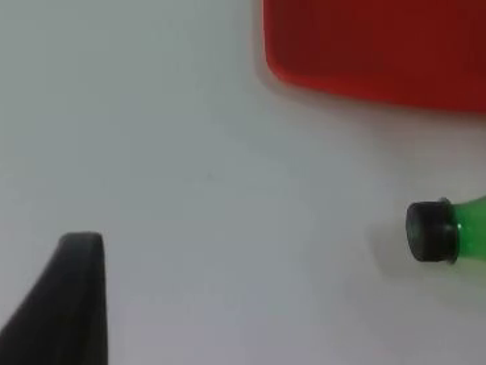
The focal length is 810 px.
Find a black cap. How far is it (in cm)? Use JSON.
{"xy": [432, 231], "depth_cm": 39.5}
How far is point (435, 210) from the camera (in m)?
0.401
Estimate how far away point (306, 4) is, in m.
0.537
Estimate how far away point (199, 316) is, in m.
0.408
